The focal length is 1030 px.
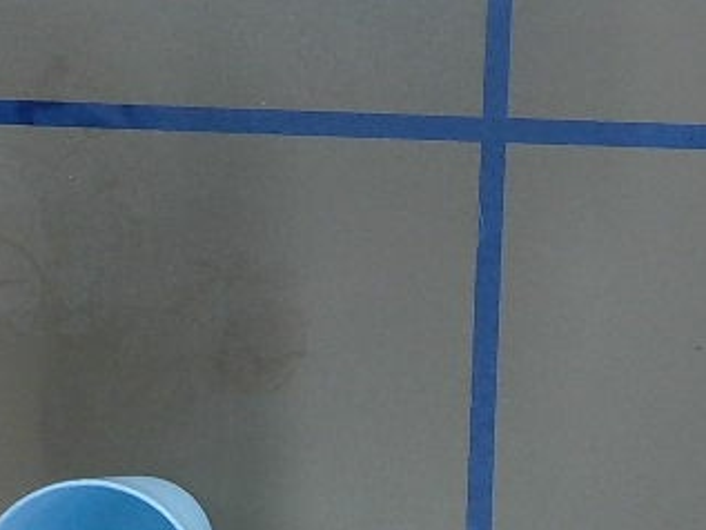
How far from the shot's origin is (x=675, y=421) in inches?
16.07

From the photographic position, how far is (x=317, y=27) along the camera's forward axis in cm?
42.0

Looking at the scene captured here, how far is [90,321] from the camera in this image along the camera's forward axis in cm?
41.3

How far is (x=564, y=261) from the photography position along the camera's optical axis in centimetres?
41.3

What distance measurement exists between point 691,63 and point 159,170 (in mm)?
219

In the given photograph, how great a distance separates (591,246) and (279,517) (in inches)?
6.51

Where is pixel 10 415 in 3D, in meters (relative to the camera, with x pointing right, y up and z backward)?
(-0.138, -0.061, -0.412)

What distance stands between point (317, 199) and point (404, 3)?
8.7 cm

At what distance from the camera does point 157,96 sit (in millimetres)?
419

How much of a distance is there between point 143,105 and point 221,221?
0.06 meters

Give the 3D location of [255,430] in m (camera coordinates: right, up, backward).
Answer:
(-0.039, -0.067, -0.410)

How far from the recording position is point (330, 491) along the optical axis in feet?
1.34

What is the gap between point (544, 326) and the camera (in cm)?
41.1

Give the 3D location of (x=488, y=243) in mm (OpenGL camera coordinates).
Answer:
(54, 8, -413)

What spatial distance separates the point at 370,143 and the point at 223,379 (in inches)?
4.42

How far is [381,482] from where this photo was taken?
40.8cm

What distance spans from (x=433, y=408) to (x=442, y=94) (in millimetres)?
127

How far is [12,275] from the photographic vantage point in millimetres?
415
